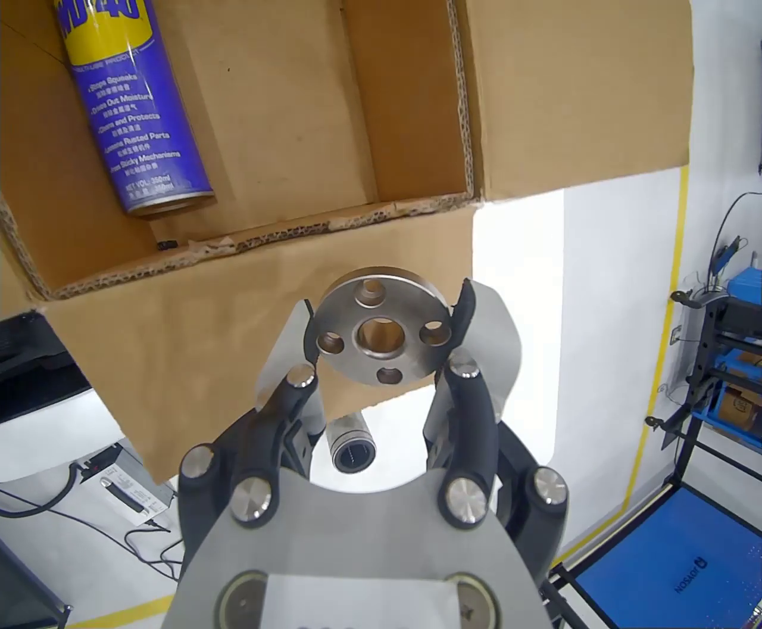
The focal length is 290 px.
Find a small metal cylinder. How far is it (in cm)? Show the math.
Position in the image: (350, 442)
Edge pixels: (330, 451), (371, 437)
Size in the image = √((371 - 330)² + (451 - 437)²) = 43 px
Actual size ≈ 4.8 cm
Depth = focal length × actual size / size in the image = 290 × 4.8 / 43 = 32.4 cm
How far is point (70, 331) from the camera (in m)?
0.133
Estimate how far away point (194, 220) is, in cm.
26.4
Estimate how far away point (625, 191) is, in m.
1.250
